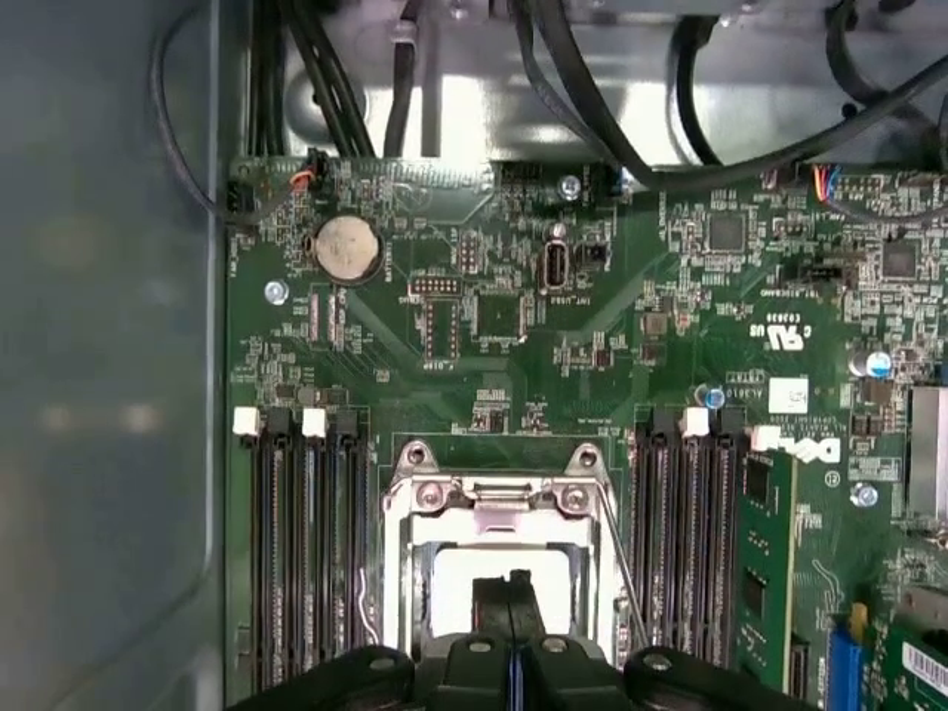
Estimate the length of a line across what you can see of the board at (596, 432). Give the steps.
Actual size ≈ 21.5 cm
Opposite edges: (236, 429), (905, 436)
Size in the image = √((905 − 236)² + (436 − 429)²) = 669 px
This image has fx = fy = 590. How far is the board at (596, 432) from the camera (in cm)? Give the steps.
Distance from the camera = focal length × actual size / size in the image = 590 × 21.5 / 669 = 19.0 cm
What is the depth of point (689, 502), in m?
0.189
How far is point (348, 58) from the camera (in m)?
0.207
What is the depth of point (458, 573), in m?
0.185
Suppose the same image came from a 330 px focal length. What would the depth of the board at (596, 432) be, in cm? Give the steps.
Distance from the camera = focal length × actual size / size in the image = 330 × 21.5 / 669 = 10.6 cm
